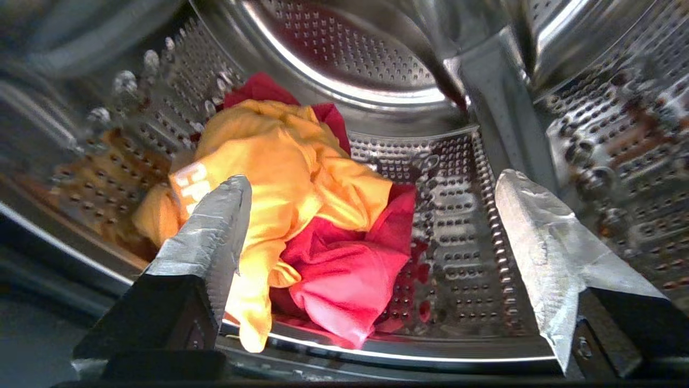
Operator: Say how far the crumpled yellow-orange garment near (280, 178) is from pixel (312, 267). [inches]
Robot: 3.4 in
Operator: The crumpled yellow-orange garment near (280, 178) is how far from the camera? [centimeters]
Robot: 28.1 cm
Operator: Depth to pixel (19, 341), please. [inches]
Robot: 9.2 in
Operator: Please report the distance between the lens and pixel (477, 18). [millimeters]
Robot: 494 mm
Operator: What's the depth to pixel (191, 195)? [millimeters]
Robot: 262 mm
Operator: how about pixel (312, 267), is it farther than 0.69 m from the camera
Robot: Nope
